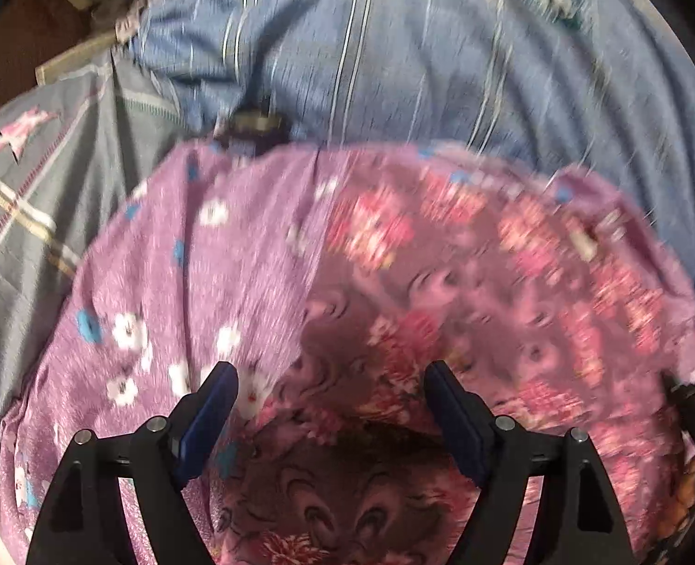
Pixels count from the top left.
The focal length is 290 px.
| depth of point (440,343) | 13.4 cm |
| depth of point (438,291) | 14.9 cm |
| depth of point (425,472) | 10.2 cm |
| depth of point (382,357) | 12.6 cm |
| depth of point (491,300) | 15.1 cm |
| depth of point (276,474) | 9.7 cm |
